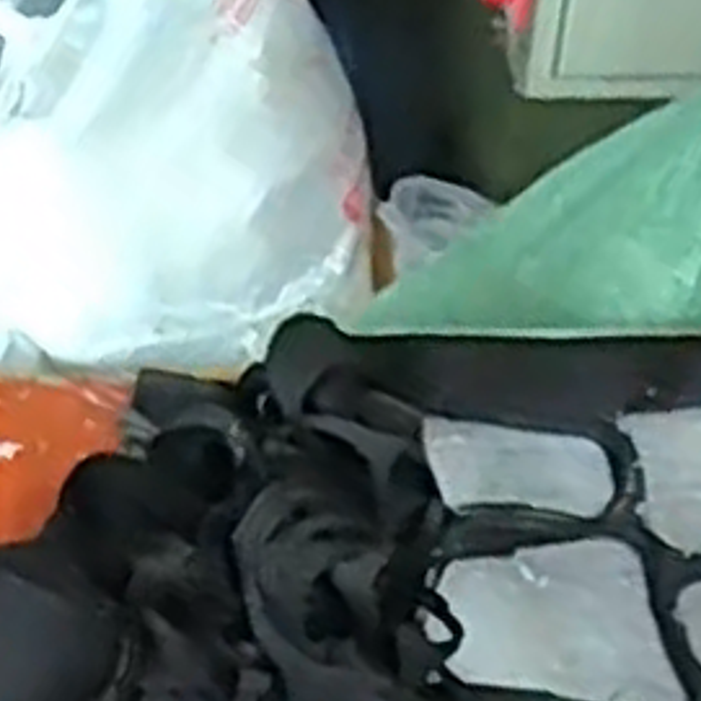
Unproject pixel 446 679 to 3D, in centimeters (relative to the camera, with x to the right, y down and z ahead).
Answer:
(3.6, 12.6, 61.9)

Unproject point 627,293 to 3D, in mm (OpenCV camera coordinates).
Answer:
(142, -30, 829)

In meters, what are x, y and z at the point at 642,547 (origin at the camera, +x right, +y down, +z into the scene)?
(0.122, 0.082, 0.681)

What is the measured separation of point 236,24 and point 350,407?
94.1 centimetres

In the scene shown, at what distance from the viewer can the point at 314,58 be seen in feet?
5.672

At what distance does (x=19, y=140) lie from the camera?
4.722ft

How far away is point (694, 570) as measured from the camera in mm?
673

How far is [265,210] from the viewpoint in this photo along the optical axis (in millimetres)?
1526

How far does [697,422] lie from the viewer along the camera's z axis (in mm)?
751

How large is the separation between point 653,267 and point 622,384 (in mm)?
93

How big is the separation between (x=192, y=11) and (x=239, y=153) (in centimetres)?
15.1

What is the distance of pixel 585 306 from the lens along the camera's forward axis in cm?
83.6

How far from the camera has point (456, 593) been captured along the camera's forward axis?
0.653m

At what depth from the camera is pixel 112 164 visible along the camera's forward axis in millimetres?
1455

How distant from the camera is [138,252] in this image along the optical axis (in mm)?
1466
